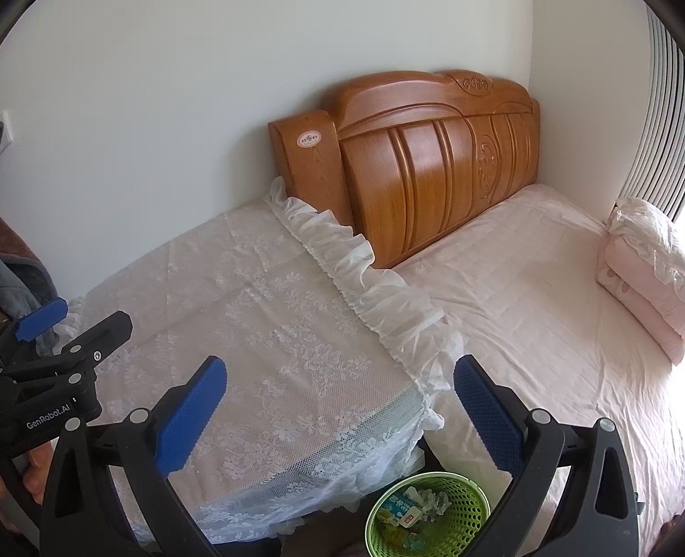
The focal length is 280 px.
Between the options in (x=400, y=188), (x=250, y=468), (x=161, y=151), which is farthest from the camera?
(x=400, y=188)

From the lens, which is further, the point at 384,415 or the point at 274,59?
the point at 274,59

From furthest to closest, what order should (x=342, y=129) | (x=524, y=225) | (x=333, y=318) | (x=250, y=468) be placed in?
(x=524, y=225) > (x=342, y=129) > (x=333, y=318) > (x=250, y=468)

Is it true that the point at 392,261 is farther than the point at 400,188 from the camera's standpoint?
Yes

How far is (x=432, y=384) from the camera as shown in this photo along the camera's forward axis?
0.328 m

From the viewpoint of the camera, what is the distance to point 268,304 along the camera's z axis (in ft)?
1.398

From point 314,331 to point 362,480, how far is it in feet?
0.911

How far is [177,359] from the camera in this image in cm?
36.3

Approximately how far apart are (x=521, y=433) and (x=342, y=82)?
2.573 feet

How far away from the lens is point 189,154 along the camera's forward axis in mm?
515

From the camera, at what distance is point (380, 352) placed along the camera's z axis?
35.5cm

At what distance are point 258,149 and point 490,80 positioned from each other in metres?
0.934

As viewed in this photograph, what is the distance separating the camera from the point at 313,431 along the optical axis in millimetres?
290

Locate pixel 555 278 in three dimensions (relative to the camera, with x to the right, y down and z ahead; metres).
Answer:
(0.791, -0.003, 0.802)

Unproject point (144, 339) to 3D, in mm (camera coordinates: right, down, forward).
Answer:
(-349, 106, 388)

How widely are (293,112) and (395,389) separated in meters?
0.642

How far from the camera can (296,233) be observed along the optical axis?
536 mm

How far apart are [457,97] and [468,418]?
0.951 meters

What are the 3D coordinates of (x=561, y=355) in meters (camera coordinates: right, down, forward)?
(0.655, 0.226, 0.607)

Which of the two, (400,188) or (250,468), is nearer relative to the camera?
(250,468)

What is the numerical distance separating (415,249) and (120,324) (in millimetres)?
883

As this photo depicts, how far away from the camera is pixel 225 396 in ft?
1.057

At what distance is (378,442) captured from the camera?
0.970ft
